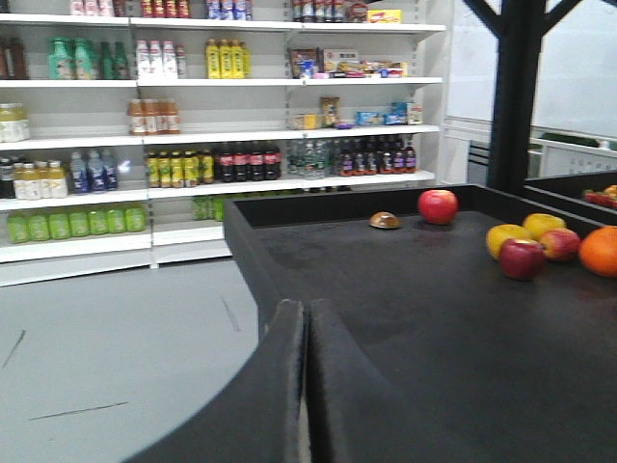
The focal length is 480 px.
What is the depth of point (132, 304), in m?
2.270
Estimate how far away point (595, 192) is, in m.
1.412
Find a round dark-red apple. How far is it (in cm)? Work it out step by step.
Pixel: (438, 204)
Edges: (417, 206), (458, 206)
Span in the image = 458 - 417 = 41 px
Physical span ≈ 9.8 cm
Distance = focal length · physical span / span in the image = 480 · 9.8 / 41 = 114.7 cm
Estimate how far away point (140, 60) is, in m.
2.536
